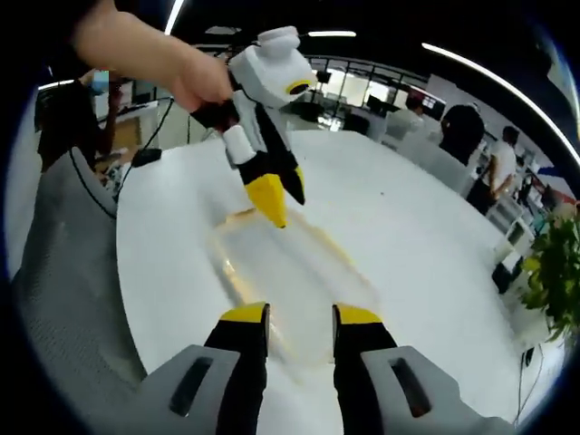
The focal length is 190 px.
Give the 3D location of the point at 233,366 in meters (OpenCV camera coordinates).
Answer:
(-0.022, 0.050, 0.049)

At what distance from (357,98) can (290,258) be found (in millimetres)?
5292

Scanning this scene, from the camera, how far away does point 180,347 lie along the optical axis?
0.472 feet

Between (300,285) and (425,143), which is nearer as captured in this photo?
(300,285)

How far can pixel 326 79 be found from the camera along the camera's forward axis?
148.71 inches

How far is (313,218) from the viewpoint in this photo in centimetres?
34.6

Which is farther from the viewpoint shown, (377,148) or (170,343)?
(377,148)

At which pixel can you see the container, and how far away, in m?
(290, 272), 0.251 m

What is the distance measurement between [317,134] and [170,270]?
800 mm

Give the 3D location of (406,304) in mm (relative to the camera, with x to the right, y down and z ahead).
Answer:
(164, 127, 235)

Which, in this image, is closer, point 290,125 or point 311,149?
point 311,149

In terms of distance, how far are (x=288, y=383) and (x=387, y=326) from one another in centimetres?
14.6

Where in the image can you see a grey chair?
(63, 272)

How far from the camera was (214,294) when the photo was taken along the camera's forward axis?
0.670 ft

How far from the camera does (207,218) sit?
296 mm

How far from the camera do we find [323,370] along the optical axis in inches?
6.25

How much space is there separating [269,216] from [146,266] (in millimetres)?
202

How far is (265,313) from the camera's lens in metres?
0.096

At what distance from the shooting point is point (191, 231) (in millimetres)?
269
